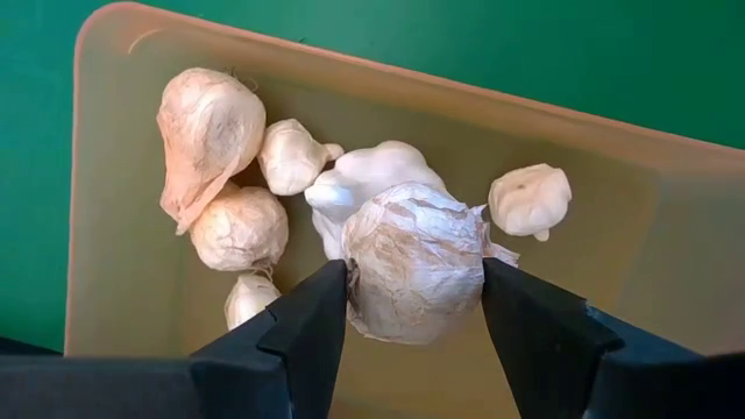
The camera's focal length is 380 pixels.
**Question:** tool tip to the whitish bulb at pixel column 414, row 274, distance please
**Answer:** 11 mm

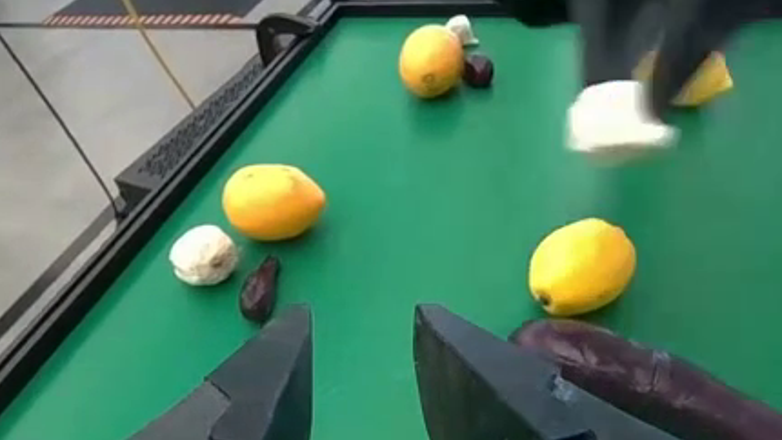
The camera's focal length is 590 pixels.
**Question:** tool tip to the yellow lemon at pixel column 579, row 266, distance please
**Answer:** 263 mm

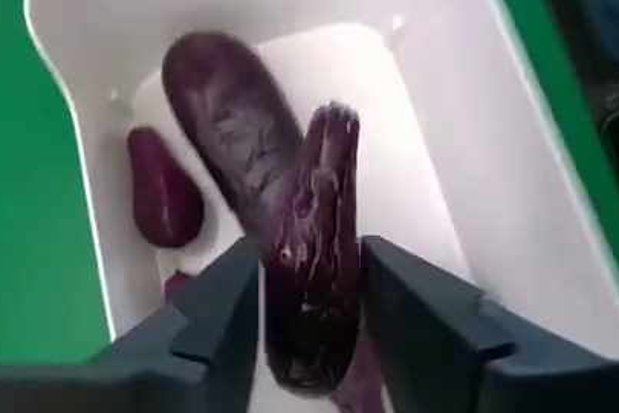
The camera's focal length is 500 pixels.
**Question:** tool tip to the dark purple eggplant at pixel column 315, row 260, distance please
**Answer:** 14 mm

